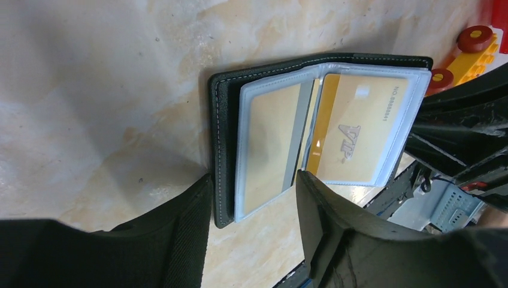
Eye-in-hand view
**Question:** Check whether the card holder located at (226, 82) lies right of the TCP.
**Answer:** no

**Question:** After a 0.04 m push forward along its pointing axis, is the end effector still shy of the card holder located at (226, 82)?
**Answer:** no

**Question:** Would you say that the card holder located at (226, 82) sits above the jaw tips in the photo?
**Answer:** yes

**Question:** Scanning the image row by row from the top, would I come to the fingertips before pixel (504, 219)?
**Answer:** yes

